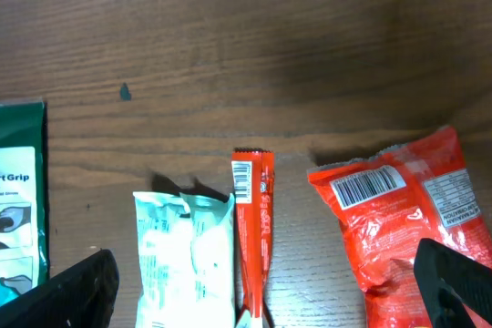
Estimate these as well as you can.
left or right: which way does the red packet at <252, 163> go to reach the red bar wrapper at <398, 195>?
Right
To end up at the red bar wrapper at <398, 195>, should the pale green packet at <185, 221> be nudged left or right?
Right
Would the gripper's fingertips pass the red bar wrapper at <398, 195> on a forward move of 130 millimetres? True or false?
True
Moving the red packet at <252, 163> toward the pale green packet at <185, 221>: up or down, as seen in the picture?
Down
